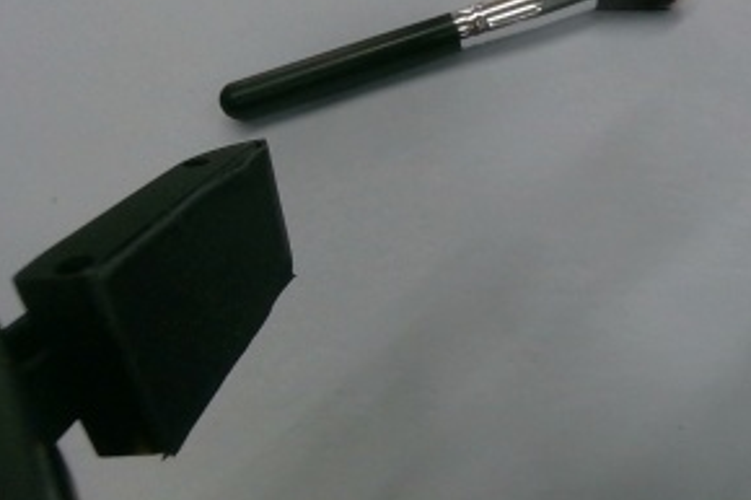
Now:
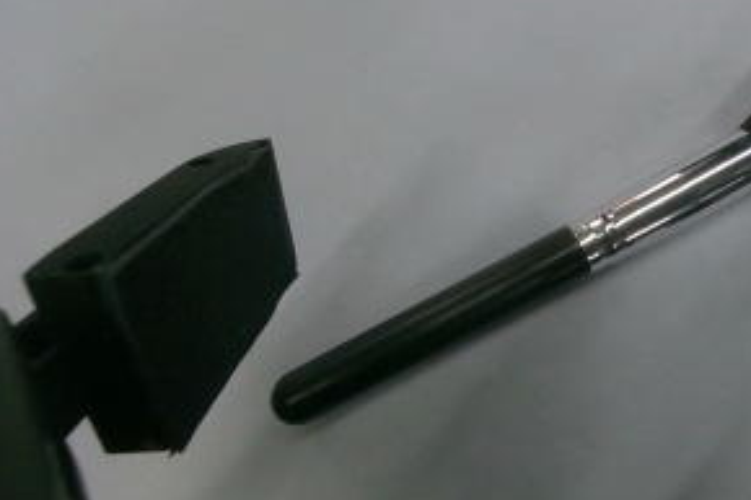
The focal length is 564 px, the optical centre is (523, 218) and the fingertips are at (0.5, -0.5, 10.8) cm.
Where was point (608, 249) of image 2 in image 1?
[475, 30]
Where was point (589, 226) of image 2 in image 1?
[462, 11]
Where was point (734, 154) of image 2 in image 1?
out of view
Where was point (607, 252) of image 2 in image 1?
[474, 32]
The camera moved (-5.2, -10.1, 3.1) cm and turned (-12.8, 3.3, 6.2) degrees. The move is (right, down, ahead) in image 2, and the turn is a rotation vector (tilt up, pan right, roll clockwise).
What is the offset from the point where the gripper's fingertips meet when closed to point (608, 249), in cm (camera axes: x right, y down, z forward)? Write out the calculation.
Same point in image 1: (475, 30)
Lens distortion: small
Without the rotation = (475, 30) rotated by (12.8, -3.3, -6.2) degrees = (405, -117)
Parallax in y = -117 - 249 = -366 px
Pixels from centre = -117 - 218 = -335 px
Depth = (focal length * move down - pixels from centre * move ahead) / parallax = (564 * (-10.1) - (-335) * 3.1) / (-366) = (-5696.4 - (-1038.5)) / (-366) = -4657.9 / (-366) = 12.7 cm
Right of the camera = (x - centre x) * depth / focal length = (608 - 523) * 12.7 / 564 = 1.9 cm
Down from the camera = (y - centre y) * depth / focal length = (249 - 218) * 12.7 / 564 = 0.7 cm
Offset = (right, down, depth) - fingertips = (1.9, 0.7, 12.7) - (0.5, -0.5, 10.8) = (1.4, 1.2, 1.9) cm
Would closing now pinch that exact spot? maybe
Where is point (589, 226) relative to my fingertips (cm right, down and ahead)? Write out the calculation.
Same point in image 1: (462, 11)
Lens distortion: small
Without the rotation = (462, 11) rotated by (12.8, -3.3, -6.2) degrees = (387, -139)
Parallax in y = -139 - 226 = -365 px
Pixels from centre = -139 - 218 = -357 px
Depth = (focal length * move down - pixels from centre * move ahead) / parallax = (564 * (-10.1) - (-357) * 3.1) / (-365) = (-5696.4 - (-1106.7)) / (-365) = -4589.7 / (-365) = 12.6 cm
Right of the camera = (x - centre x) * depth / focal length = (589 - 523) * 12.6 / 564 = 1.5 cm
Down from the camera = (y - centre y) * depth / focal length = (226 - 218) * 12.6 / 564 = 0.2 cm
Offset = (right, down, depth) - fingertips = (1.5, 0.2, 12.6) - (0.5, -0.5, 10.8) = (1.0, 0.7, 1.8) cm
Would closing now pinch that exact spot? no
